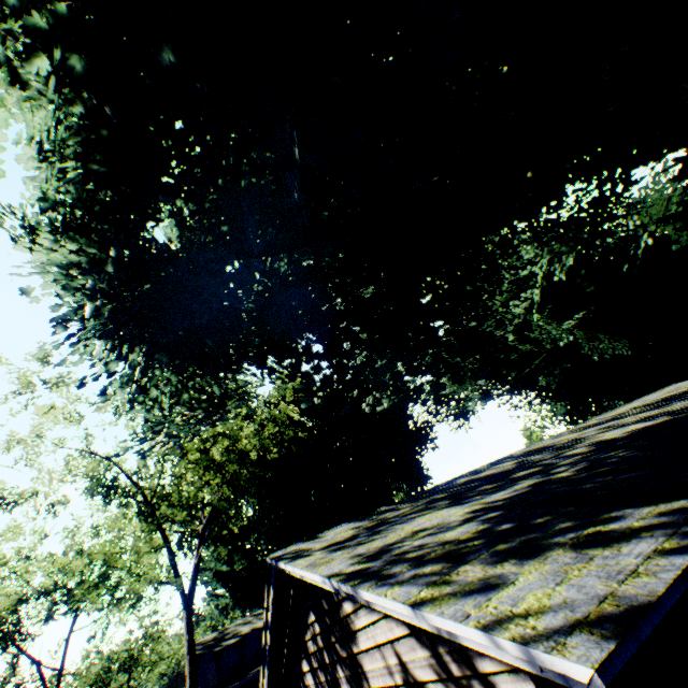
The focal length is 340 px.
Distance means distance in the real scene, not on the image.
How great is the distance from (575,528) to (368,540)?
10.9 ft

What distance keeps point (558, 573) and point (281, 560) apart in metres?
5.21

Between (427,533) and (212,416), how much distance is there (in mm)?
7611

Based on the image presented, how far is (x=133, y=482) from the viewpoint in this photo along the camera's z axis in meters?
22.0

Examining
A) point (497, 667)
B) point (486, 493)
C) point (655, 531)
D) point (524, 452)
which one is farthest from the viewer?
point (524, 452)

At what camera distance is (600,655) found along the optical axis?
1.68 m

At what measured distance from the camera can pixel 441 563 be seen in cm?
357

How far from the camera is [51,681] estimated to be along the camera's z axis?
40.0m

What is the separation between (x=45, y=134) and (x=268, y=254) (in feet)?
15.1

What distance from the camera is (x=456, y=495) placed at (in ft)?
23.3

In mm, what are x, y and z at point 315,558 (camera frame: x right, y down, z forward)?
(-467, 3517, 5641)

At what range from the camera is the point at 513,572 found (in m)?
2.85

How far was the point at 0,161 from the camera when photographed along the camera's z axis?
18.3 ft

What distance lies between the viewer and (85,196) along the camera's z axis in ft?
20.4

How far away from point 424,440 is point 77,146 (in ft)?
118

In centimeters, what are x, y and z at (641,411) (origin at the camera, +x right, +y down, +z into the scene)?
(941, 213, 1089)

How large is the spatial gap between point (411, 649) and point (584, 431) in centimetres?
928

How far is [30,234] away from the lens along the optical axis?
7.05 meters

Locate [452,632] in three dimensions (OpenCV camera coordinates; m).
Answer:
(0.81, 2.18, 2.59)

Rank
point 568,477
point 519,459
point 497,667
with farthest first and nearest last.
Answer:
point 519,459 > point 568,477 > point 497,667

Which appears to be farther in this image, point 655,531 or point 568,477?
point 568,477

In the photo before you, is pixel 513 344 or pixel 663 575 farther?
pixel 513 344
